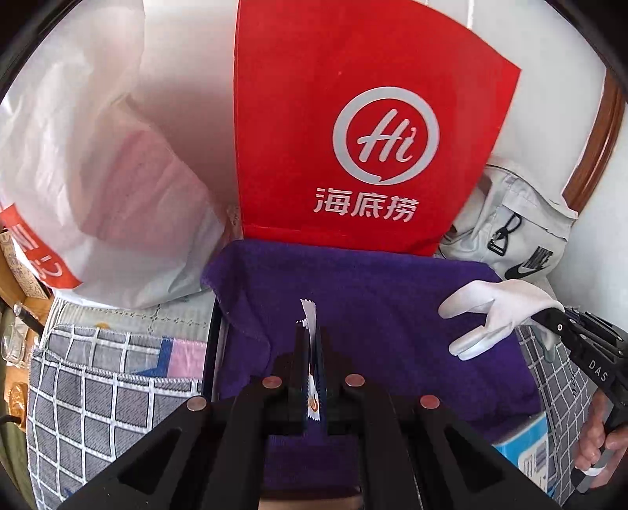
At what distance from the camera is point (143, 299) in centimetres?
17.9

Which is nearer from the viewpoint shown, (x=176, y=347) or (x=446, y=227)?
(x=176, y=347)

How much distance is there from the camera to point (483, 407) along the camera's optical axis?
0.179 metres

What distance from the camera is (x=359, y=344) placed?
8.42 inches

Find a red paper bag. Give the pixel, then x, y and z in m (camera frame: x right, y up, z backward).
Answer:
(353, 137), at (0.031, 0.098, -0.153)

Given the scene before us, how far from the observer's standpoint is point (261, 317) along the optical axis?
0.701 feet

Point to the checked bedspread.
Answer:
(98, 392)

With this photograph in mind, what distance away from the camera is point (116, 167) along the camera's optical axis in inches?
3.83

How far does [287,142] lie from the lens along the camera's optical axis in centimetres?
15.6

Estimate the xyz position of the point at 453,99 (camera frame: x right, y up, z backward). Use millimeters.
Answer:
(107, 130, -122)

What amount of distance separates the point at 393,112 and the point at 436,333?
216mm

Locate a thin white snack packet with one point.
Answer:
[311, 376]

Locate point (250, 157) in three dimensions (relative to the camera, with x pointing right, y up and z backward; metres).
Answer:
(-0.046, 0.088, -0.165)

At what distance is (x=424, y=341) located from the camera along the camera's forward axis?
0.221 m

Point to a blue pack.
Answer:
(529, 447)

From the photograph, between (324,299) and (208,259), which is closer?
(208,259)

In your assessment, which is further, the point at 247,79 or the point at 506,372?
the point at 506,372

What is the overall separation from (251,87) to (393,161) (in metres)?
0.120

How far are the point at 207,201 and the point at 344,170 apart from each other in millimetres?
123

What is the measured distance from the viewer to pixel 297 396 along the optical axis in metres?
0.069

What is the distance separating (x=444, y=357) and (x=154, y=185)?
0.300 metres

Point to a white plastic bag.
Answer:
(98, 176)

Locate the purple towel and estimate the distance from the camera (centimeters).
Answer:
[373, 314], 23.4 centimeters
